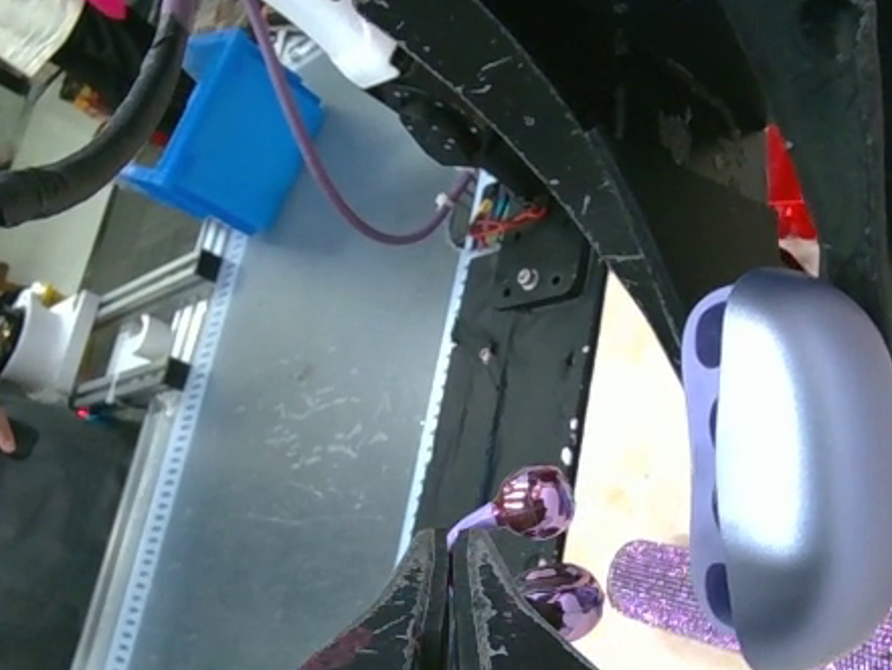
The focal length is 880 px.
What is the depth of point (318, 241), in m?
0.774
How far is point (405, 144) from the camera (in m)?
0.717
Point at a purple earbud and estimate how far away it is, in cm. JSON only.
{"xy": [563, 594], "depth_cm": 15.0}
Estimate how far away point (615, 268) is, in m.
0.166
